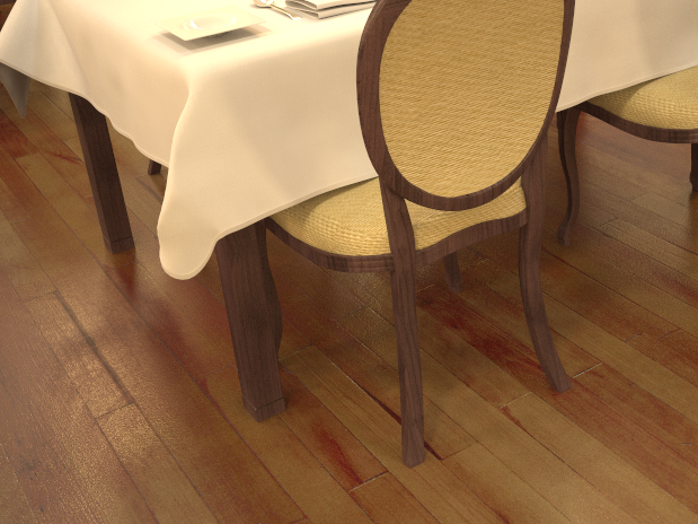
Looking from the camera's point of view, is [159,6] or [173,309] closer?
[159,6]

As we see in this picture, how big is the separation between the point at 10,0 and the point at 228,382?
223 centimetres

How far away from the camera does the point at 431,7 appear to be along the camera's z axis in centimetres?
149

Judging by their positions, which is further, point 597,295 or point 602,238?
point 602,238

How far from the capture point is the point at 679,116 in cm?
210

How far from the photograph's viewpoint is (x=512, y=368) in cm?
212

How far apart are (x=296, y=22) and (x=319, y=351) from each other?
2.48 feet

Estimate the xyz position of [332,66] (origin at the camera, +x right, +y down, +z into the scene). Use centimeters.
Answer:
(-3, -35, 178)

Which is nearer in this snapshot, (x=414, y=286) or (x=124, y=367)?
(x=414, y=286)

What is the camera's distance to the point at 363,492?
1843 millimetres

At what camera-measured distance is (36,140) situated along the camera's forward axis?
11.8 feet

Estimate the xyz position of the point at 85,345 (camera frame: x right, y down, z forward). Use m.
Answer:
(-0.61, 0.19, 2.39)

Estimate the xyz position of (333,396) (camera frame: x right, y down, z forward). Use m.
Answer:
(-0.03, 0.28, 2.10)

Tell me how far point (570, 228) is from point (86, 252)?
1.31 meters

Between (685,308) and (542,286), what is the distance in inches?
13.3

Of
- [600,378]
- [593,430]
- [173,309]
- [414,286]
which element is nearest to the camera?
[414,286]

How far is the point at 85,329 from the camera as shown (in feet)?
8.04

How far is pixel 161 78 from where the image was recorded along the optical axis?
1.79 metres

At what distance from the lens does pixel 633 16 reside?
82.4 inches

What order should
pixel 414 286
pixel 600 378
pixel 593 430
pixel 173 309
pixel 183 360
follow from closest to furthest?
pixel 414 286 → pixel 593 430 → pixel 600 378 → pixel 183 360 → pixel 173 309

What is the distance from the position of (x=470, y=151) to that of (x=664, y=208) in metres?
1.18

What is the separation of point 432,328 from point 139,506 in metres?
0.76

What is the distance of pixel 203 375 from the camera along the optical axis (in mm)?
2226
